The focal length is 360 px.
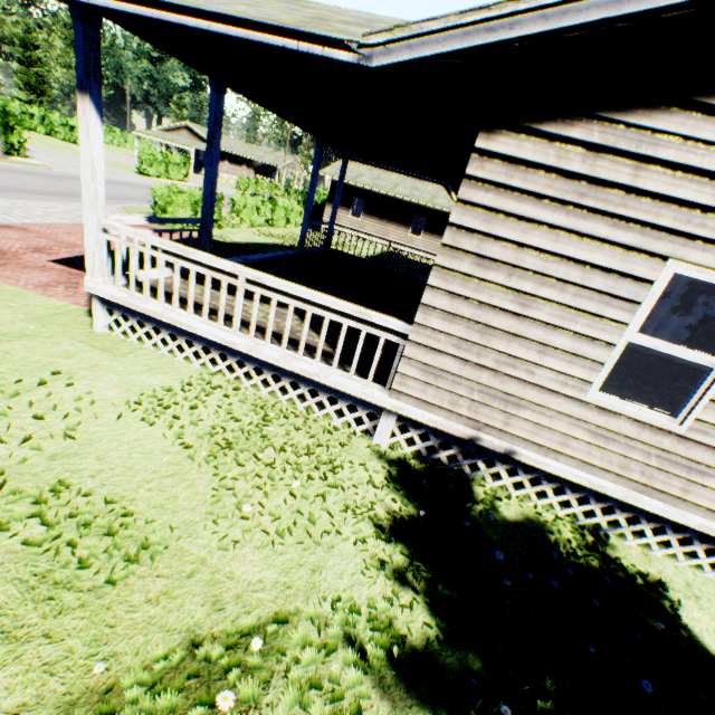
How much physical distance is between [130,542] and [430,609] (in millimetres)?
2603

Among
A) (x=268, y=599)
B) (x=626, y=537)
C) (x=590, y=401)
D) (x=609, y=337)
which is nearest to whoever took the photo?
(x=268, y=599)

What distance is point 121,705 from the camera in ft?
6.61

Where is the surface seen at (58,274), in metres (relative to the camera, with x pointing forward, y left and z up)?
(8.10, 6.77, 1.89)

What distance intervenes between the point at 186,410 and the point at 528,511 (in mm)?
4657

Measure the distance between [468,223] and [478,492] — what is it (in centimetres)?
336

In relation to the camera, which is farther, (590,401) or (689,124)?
(590,401)

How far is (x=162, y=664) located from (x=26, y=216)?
16.8m

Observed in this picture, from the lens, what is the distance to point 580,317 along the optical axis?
12.4ft

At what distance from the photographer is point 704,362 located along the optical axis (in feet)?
11.9

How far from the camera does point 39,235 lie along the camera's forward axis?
11.2m

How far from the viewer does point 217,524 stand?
3.34 metres

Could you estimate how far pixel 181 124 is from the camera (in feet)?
176

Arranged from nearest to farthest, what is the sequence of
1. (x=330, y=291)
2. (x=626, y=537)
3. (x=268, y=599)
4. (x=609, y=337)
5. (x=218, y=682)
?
1. (x=218, y=682)
2. (x=268, y=599)
3. (x=609, y=337)
4. (x=626, y=537)
5. (x=330, y=291)

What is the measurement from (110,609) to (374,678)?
1881 mm

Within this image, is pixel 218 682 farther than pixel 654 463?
No

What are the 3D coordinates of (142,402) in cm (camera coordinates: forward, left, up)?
(451, 271, -57)

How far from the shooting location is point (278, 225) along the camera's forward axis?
26953 mm

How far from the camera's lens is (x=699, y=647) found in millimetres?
3514

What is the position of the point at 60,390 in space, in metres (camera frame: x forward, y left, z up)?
(4.41, 3.66, -0.41)

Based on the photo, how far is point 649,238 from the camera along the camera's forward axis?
11.1 feet

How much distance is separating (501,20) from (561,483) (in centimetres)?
481

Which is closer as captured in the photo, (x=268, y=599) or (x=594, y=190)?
(x=268, y=599)
